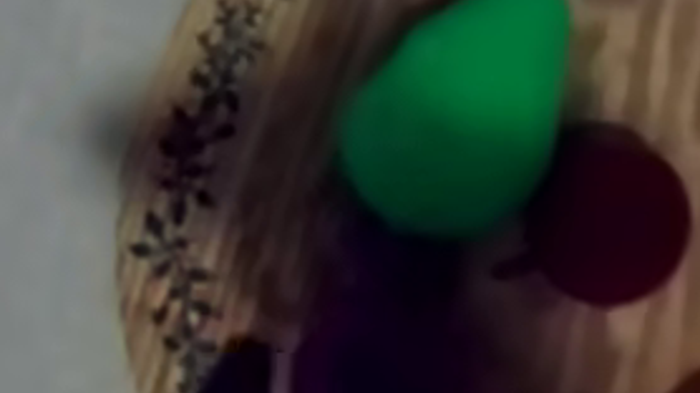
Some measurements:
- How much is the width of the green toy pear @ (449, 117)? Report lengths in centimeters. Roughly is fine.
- approximately 5 centimeters
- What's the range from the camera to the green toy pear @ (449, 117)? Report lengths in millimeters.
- approximately 260 millimeters
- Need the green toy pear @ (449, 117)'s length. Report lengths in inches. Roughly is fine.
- approximately 3 inches
